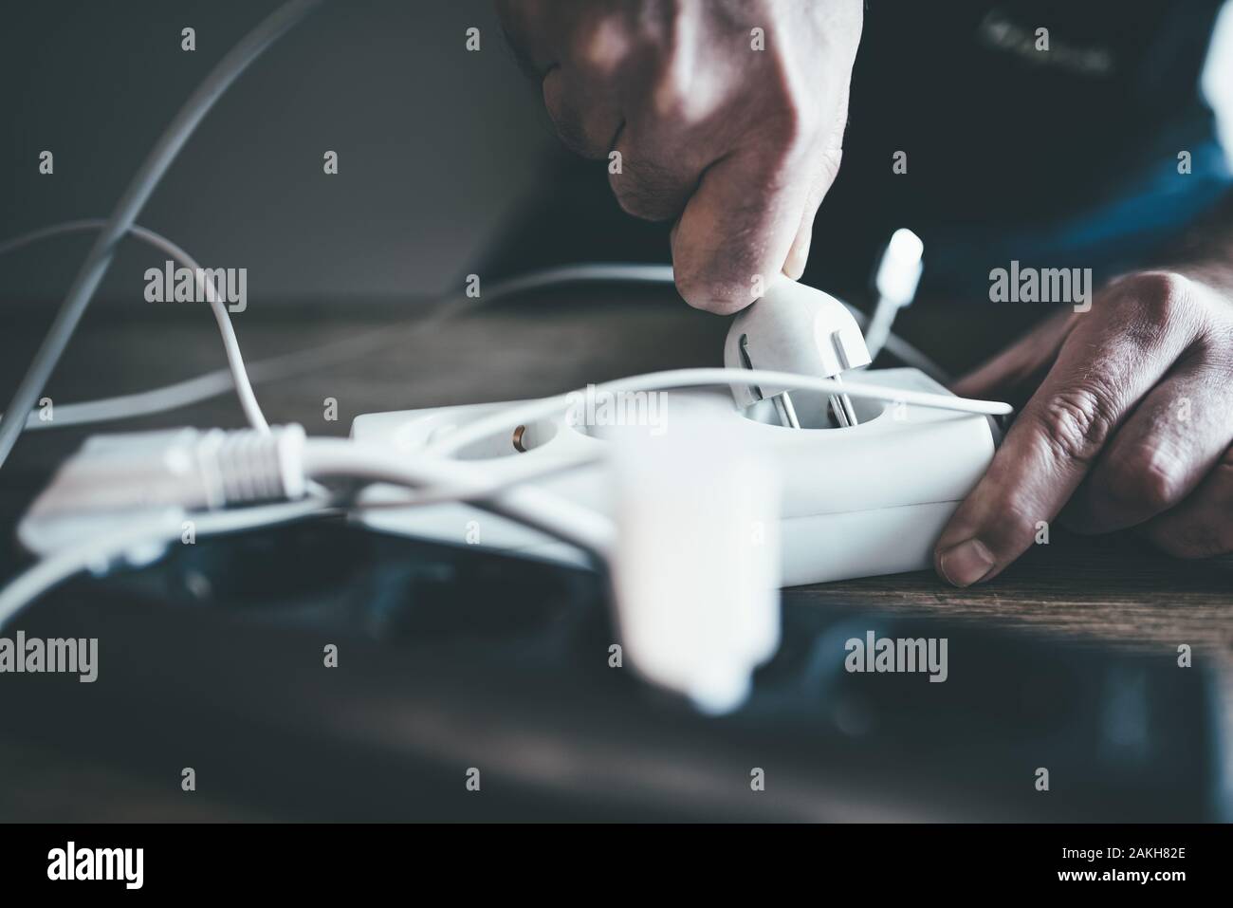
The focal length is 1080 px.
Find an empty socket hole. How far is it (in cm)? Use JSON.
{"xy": [815, 410], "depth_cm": 32.7}
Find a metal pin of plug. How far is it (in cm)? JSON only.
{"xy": [842, 398], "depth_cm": 31.6}
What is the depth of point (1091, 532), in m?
0.31
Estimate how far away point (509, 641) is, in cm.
25.8
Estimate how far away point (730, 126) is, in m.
0.29
